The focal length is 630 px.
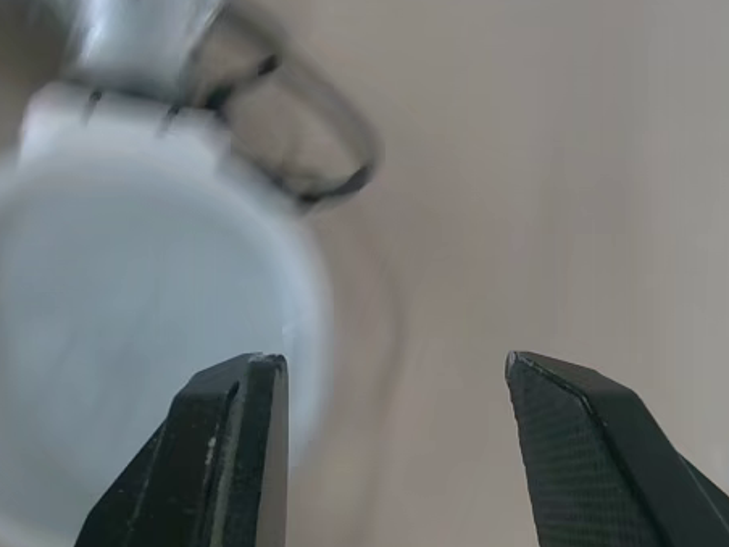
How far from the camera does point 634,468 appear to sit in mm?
66

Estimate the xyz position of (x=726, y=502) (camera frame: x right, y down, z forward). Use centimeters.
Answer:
(3.8, 2.4, 6.5)

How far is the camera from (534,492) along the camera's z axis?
0.09m

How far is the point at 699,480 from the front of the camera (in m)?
0.07

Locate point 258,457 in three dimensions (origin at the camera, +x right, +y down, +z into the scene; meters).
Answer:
(-0.011, 0.020, 0.066)

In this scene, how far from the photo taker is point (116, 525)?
60 mm

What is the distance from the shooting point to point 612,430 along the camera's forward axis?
0.233 feet

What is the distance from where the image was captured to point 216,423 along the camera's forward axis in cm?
6.9

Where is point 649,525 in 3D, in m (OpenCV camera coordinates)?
(0.028, 0.025, 0.061)

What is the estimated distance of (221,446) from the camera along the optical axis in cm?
6.7

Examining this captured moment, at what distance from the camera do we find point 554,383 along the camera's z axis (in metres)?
0.09

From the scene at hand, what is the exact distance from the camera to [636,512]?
0.205 ft
